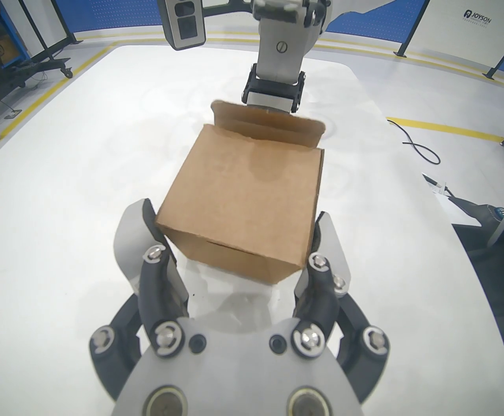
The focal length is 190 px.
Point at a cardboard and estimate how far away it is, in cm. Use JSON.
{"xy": [238, 207], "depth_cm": 10.3}
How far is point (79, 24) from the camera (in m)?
2.213
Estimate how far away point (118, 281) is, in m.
0.152
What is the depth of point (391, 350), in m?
0.130
